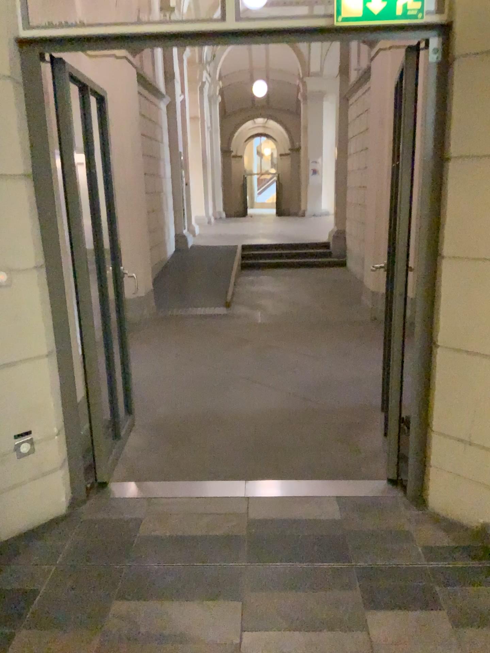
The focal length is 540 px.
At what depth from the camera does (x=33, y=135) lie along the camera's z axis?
7.82ft

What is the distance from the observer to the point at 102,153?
9.81ft

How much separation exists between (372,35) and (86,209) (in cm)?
163

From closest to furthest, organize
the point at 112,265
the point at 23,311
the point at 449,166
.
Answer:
the point at 449,166, the point at 23,311, the point at 112,265

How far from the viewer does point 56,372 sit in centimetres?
258

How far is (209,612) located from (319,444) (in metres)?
1.46

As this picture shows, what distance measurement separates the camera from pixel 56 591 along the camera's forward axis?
84.6 inches

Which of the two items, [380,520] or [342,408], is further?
[342,408]

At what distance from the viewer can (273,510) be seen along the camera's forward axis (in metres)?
2.65

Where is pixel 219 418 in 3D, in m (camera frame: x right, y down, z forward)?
(-0.17, 0.69, 3.76)

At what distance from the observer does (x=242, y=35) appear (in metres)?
2.30

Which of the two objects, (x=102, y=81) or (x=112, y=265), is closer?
(x=112, y=265)

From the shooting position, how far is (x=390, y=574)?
2.21 metres

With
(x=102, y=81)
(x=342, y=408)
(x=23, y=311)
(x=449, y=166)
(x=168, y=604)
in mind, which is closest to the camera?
(x=168, y=604)

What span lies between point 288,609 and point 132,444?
65.1 inches

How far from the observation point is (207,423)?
368 cm

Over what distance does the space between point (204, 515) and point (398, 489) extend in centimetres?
99

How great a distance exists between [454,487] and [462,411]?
39 centimetres

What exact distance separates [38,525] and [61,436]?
1.39 feet

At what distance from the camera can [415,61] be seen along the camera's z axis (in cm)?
233

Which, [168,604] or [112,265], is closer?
[168,604]

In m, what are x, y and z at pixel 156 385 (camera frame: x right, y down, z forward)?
(-0.71, 0.53, 4.39)

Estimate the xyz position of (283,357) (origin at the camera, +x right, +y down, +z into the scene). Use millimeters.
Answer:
(355, 342, 4906)
